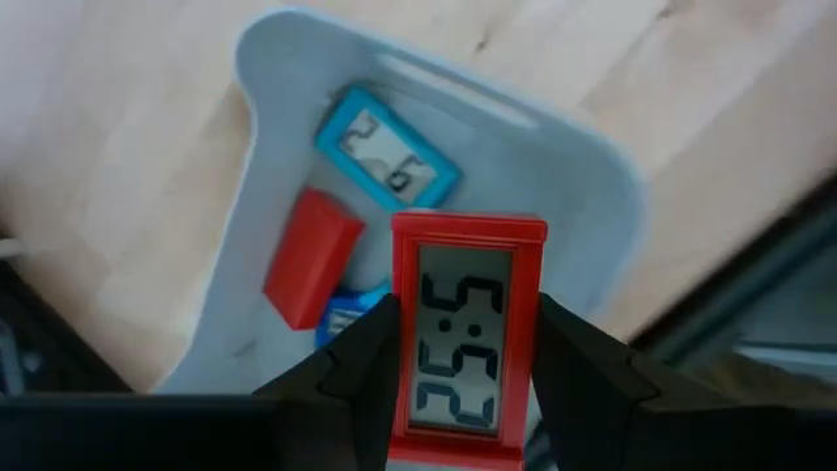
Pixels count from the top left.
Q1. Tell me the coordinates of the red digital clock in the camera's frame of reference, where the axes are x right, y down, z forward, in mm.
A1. 10, 4, 96

